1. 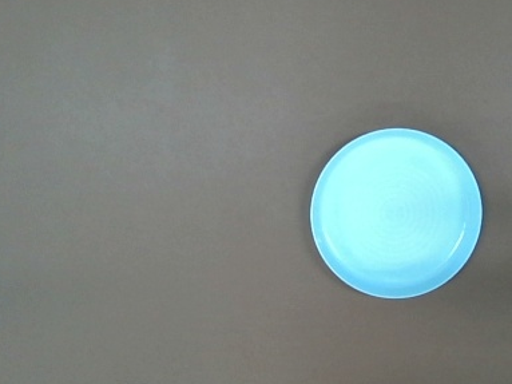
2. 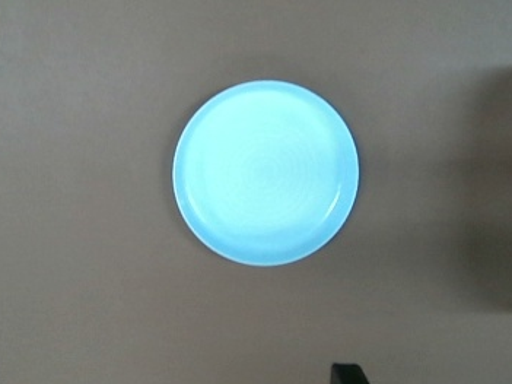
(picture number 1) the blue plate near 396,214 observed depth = 57.6cm.
